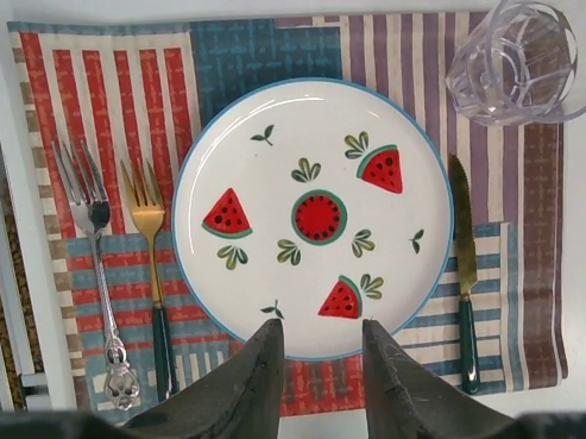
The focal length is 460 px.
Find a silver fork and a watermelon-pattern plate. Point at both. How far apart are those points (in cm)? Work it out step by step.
Silver fork: at (84, 192), depth ≈ 32.8 cm
Watermelon-pattern plate: at (313, 215), depth ≈ 34.9 cm
Gap across the image ≈ 16.3 cm
Depth gap = 34.9 - 32.8 = 2.1 cm
Total distance = √(gap across the image² + depth gap²) = √(16.3² + 2.1²) = 16.4 cm
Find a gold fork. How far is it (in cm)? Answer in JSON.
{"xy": [143, 194], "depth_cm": 33.7}
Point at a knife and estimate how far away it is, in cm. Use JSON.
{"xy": [465, 239], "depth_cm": 36.9}
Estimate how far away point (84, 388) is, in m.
0.352
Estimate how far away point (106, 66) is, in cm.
31.9
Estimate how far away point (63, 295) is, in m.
0.339
